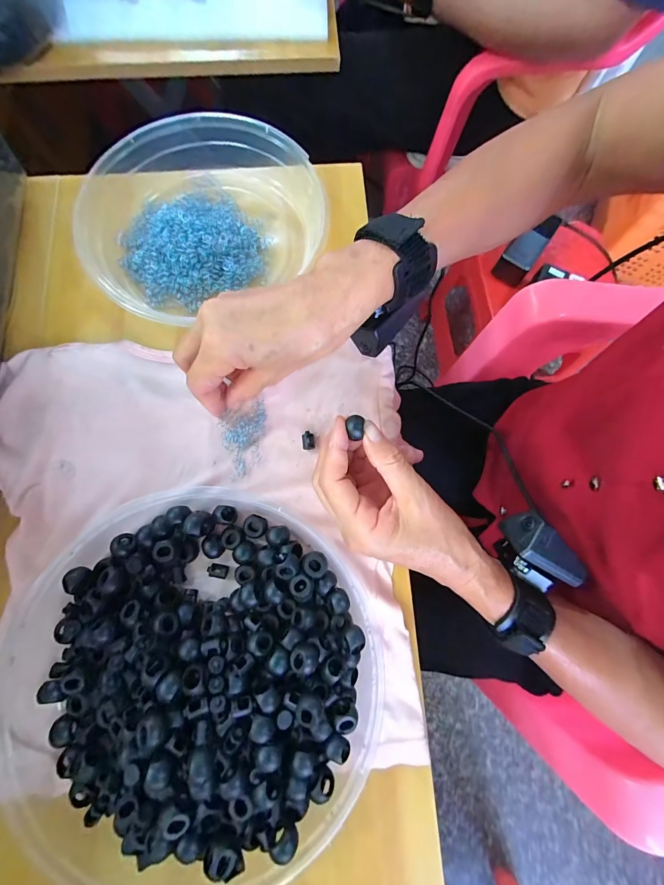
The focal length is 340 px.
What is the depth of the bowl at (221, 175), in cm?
30.9
